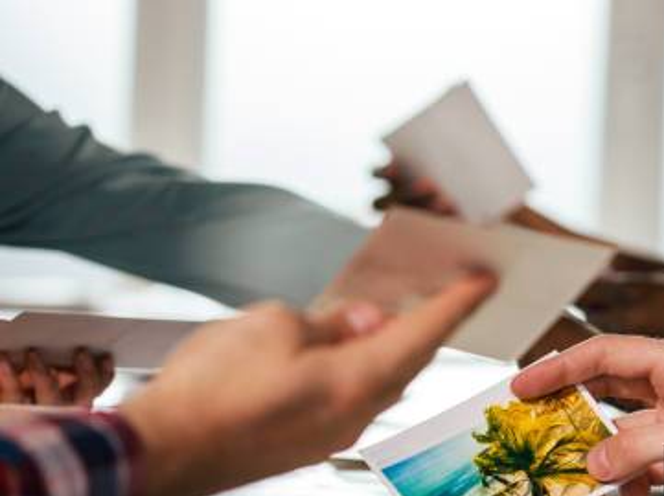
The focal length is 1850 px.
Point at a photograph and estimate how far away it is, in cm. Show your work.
Position in the image: (493, 465)
Edges: (392, 491), (613, 432)
Size in the image = sqrt((613 - 392)^2 + (491 - 432)^2) = 229 px
True size: about 12.0 cm
Distance = focal length * true size / size in the image = 1850 * 12.0 / 229 = 96.9 cm
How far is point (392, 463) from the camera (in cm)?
98.8
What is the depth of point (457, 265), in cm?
79.9
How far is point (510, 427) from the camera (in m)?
0.98
